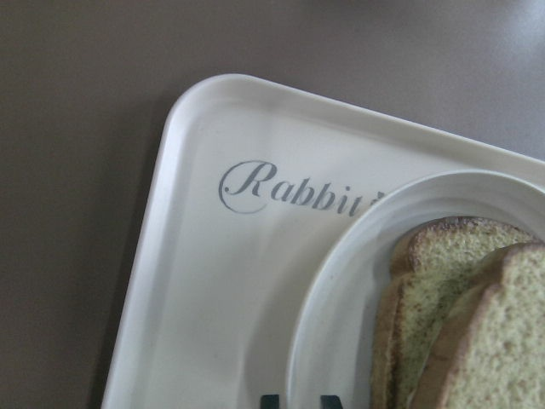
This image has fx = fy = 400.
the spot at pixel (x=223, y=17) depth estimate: 8 in
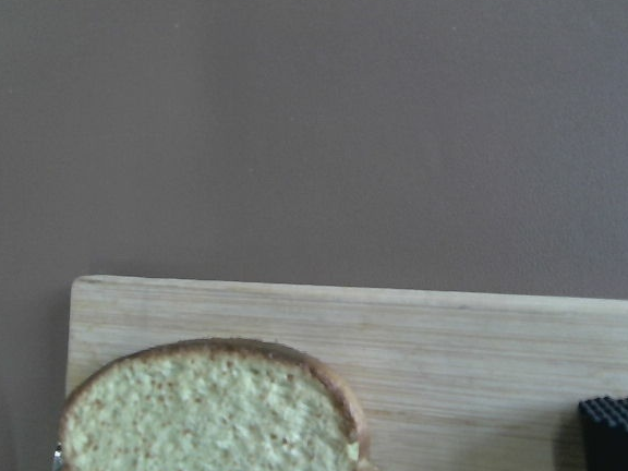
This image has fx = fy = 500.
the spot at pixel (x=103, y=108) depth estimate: 8 in
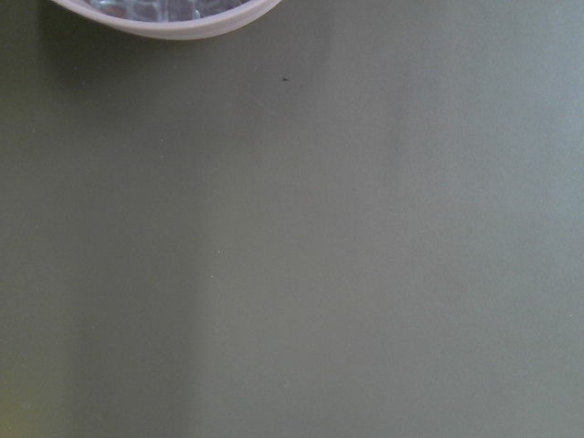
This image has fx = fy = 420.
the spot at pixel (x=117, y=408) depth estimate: 12 in
